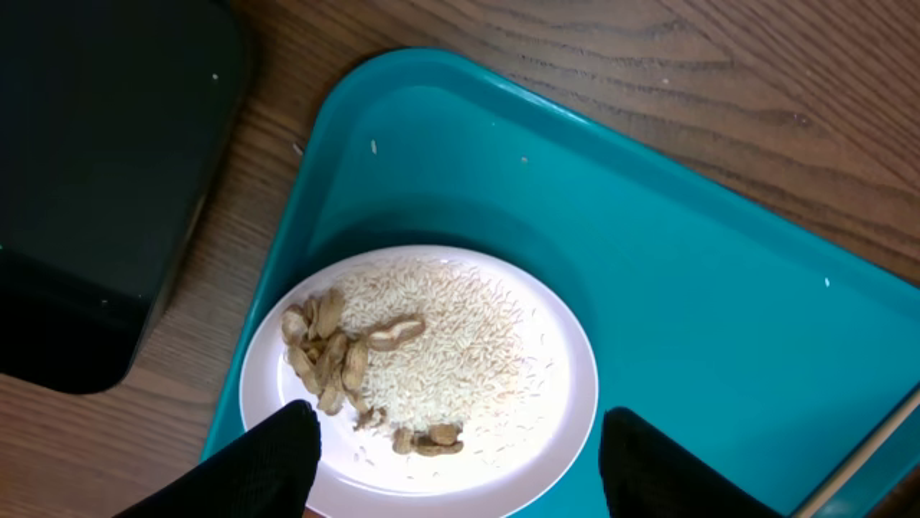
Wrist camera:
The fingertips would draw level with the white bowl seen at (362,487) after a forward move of 12.0 centimeters.
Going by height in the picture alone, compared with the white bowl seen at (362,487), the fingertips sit higher.
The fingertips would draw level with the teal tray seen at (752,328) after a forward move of 14.9 centimeters.
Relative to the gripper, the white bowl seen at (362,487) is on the left.
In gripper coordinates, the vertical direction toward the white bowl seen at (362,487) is down.
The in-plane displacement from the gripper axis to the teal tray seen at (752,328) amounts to 16.6 centimeters right and 7.9 centimeters down.
